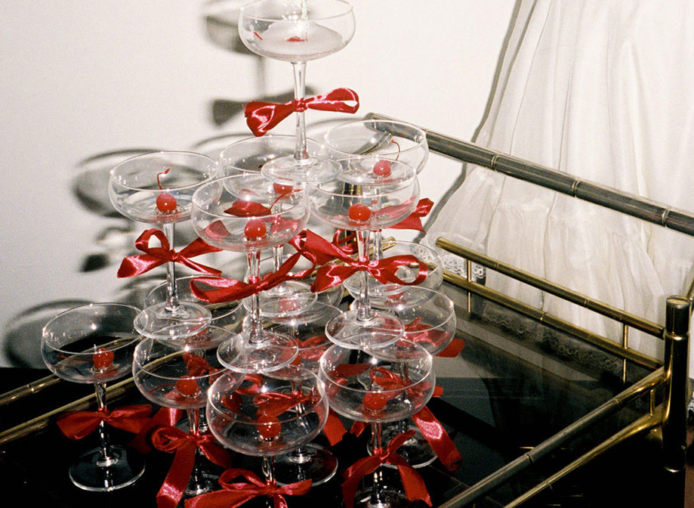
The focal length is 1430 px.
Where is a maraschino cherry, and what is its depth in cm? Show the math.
Position in the image: (165, 196)
Edges: (161, 171), (167, 211)
Apparent span = sqrt((167 - 161)**2 + (211 - 171)**2) = 40 px
Physical span ~ 3.3 cm
Distance from the camera = focal length * physical span / apparent span = 1430 * 3.3 / 40 = 118.0 cm
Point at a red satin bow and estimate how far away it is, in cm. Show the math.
Position in the image: (350, 264)
Edges: (294, 246), (426, 277)
Apparent span = sqrt((426 - 294)**2 + (277 - 246)**2) = 136 px
Physical span ~ 11.6 cm
Distance from the camera = focal length * physical span / apparent span = 1430 * 11.6 / 136 = 122.0 cm
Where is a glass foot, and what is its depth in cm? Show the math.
Position in the image: (257, 352)
Edges: (217, 355), (298, 349)
Apparent span = sqrt((298 - 217)**2 + (355 - 349)**2) = 81 px
Physical span ~ 6.8 cm
Distance from the camera = focal length * physical span / apparent span = 1430 * 6.8 / 81 = 120.0 cm
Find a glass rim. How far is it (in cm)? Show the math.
Position in the image: (160, 153)
Edges: (109, 173), (217, 168)
Apparent span = sqrt((217 - 109)**2 + (173 - 168)**2) = 108 px
Physical span ~ 9.4 cm
Distance from the camera = focal length * physical span / apparent span = 1430 * 9.4 / 108 = 124.5 cm
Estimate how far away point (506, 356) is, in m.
1.403
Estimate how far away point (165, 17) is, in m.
1.560
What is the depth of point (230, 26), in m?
1.595
